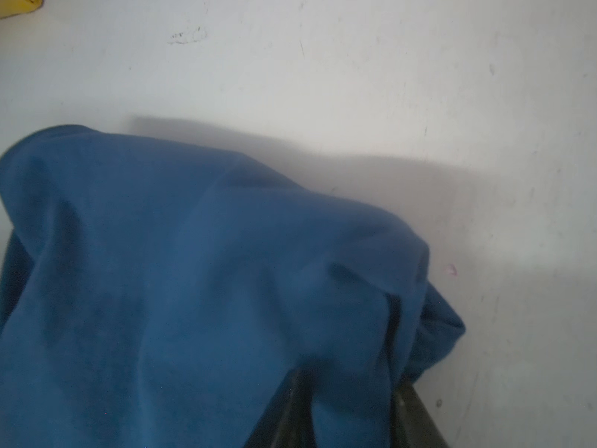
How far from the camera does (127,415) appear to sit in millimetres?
112

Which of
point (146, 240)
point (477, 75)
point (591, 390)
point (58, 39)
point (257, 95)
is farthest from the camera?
point (58, 39)

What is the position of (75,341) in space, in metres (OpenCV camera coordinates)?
(-0.104, 0.051, 0.124)

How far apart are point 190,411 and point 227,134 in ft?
0.415

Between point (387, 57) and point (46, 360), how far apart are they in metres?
0.203

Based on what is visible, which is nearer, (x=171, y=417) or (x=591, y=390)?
(x=591, y=390)

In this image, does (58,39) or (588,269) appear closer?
(588,269)

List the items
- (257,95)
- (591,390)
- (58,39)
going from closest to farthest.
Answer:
(591,390), (257,95), (58,39)

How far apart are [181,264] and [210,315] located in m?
0.024

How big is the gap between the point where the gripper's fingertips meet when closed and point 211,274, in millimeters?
58

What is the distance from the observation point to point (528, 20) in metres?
0.091

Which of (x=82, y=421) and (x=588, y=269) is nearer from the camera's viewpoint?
(x=588, y=269)

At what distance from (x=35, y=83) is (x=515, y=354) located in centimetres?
41.9

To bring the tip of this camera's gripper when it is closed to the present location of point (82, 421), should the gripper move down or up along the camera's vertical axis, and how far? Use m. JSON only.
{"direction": "down", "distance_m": 0.026}

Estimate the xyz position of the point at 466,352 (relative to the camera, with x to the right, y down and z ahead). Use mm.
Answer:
(61, 43, 85)

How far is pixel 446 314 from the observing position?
0.277 ft

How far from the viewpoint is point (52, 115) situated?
24.8 centimetres

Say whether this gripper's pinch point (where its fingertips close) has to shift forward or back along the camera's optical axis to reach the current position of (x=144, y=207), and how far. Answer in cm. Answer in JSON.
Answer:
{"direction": "forward", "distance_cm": 2.8}

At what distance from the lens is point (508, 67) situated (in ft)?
0.300

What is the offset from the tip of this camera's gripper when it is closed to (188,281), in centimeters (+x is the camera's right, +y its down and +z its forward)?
(-5.7, -3.1, 1.2)

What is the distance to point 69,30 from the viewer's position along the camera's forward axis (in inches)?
9.97

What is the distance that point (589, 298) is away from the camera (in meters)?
0.072

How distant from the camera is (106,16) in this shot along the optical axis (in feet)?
0.748

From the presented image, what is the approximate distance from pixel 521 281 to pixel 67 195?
0.664ft

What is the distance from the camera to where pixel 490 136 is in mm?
91

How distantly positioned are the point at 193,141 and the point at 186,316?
0.102m

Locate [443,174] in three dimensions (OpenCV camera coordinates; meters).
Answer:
(0.058, -0.018, 0.096)
